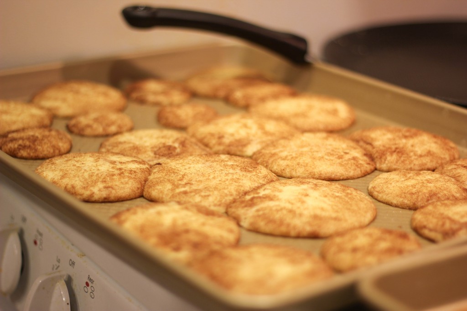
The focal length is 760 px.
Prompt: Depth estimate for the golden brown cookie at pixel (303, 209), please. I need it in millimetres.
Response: about 433mm

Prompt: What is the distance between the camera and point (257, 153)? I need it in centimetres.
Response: about 51.6cm

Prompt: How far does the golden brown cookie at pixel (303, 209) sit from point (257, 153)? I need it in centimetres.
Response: about 9.2cm

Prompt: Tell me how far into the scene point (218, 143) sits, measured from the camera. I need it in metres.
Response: about 0.528m

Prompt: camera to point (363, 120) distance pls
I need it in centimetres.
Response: about 58.3cm

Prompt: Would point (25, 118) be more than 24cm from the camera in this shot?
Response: yes

